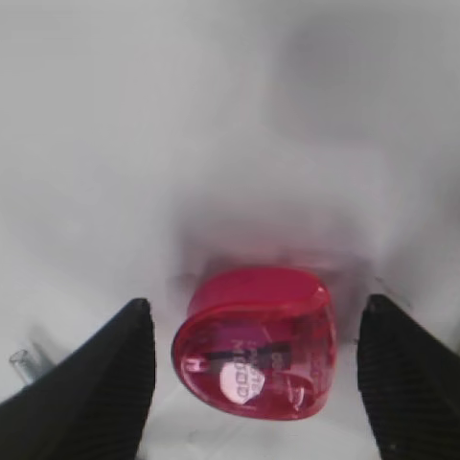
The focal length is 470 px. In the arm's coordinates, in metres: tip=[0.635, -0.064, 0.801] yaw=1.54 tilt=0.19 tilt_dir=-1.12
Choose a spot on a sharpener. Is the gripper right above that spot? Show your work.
Sharpener: at (257, 346)
Spot straight below the gripper: (254, 311)
Gap right in the picture ≈ 0.002 m
Gap up in the picture ≈ -0.002 m
Picture right, in the arm's axes = (cos(yaw), sin(yaw)) = (cos(1.54), sin(1.54)) = (0.031, 1.000)
Picture up, in the arm's axes = (-sin(yaw), cos(yaw)) = (-1.000, 0.031)
Move = gap right · picture right + gap up · picture up = 0.002 · (0.031, 1.000) + (-0.002) · (-1.000, 0.031) = (0.002, 0.002) m
New position = tip + move = (0.635, -0.064) + (0.002, 0.002) = (0.637, -0.062) m
Length of the move = √(0.002² + 0.002²) = 0.003 m
Lined up (within 0.02 m)? 0.003 < 0.02, so yes
